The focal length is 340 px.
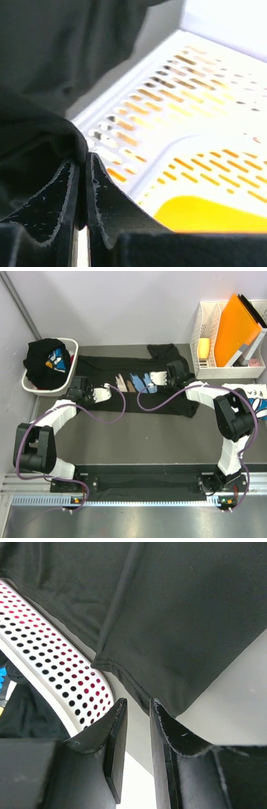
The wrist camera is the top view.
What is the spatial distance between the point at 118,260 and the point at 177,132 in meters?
0.274

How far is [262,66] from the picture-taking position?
0.383 meters

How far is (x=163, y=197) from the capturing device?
14.07 inches

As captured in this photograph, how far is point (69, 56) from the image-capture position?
0.228 metres

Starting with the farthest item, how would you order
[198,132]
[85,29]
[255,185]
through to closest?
[255,185], [198,132], [85,29]

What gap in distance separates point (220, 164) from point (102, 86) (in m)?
0.166

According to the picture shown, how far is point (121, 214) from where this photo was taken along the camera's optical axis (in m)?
0.083

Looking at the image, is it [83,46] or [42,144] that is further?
[83,46]

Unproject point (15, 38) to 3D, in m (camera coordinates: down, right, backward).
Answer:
(-0.055, -0.068, -0.188)

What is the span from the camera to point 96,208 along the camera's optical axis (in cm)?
8.7

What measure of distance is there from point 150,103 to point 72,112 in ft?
0.255

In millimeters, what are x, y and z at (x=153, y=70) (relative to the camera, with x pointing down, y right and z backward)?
(-66, 20, -362)

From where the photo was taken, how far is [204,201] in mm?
364

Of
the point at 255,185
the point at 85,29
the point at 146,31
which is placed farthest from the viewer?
the point at 255,185

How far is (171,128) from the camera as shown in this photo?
0.310 meters

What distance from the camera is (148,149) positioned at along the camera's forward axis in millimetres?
290

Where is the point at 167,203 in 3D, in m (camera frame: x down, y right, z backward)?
(0.070, 0.033, -0.357)

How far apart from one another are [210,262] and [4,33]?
0.179 m

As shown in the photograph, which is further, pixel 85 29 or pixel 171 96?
pixel 171 96

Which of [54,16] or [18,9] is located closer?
[18,9]

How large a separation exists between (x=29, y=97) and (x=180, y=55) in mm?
214

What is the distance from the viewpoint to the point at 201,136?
0.306 m

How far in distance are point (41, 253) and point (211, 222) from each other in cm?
32.9
